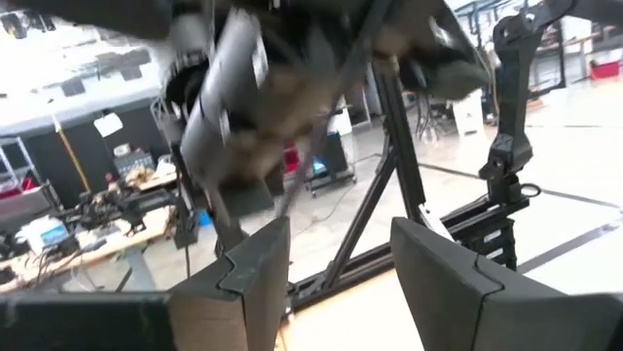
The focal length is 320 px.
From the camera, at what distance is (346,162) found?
4.178 m

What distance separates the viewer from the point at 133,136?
4.169m

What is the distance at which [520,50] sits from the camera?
610mm

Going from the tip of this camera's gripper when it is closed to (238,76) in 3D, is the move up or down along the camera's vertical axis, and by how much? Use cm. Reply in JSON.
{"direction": "up", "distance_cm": 6.2}

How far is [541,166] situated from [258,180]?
3710 millimetres

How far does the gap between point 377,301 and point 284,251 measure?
0.518 metres

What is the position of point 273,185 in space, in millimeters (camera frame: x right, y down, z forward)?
(-31, 6, 235)

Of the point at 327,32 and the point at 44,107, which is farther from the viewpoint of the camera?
the point at 44,107

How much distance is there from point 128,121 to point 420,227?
483.2cm

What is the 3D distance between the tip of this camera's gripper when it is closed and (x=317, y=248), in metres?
2.721

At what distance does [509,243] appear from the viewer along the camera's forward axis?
2.279 feet

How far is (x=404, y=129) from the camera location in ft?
1.977

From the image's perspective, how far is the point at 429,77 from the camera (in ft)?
0.495

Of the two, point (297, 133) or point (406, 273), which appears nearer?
point (406, 273)

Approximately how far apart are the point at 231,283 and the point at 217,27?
0.166 m

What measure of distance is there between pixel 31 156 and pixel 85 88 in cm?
103.8

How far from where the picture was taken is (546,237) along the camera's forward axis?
2068mm

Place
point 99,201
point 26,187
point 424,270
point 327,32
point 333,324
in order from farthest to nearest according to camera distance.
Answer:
point 26,187 > point 99,201 > point 333,324 > point 327,32 > point 424,270

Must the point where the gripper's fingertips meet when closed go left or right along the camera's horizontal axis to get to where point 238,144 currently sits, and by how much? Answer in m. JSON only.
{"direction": "left", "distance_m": 0.047}

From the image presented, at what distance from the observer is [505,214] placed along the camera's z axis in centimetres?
69.8

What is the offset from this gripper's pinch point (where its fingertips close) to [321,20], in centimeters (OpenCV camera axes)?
(-0.7, -7.6, 0.3)

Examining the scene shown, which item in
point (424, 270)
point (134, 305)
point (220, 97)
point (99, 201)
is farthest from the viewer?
point (99, 201)

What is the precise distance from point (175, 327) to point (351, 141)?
4962 mm

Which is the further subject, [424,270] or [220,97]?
[220,97]

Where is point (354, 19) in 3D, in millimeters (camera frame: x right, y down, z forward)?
(14, -56, 112)

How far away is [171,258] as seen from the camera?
10.409 ft

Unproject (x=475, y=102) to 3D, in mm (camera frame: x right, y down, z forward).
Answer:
(2327, -1086, 4513)
